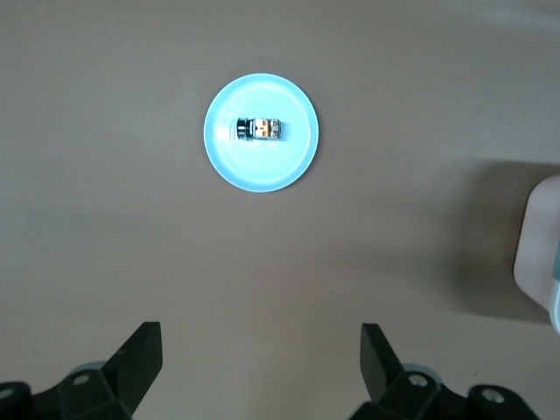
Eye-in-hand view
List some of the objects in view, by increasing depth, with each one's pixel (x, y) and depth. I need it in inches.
- white plastic container: [536, 270], 18.4 in
- light blue plate: [255, 166], 22.1 in

